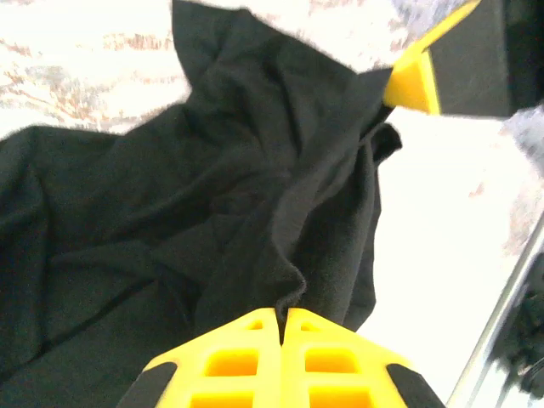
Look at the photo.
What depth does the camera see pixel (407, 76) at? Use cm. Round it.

approx. 18 centimeters

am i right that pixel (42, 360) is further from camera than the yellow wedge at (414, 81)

yes

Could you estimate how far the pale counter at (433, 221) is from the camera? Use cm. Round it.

approx. 42 centimeters

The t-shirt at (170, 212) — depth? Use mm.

approx. 277 millimeters

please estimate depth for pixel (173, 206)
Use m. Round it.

approx. 0.28 meters

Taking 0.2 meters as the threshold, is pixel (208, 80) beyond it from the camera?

yes

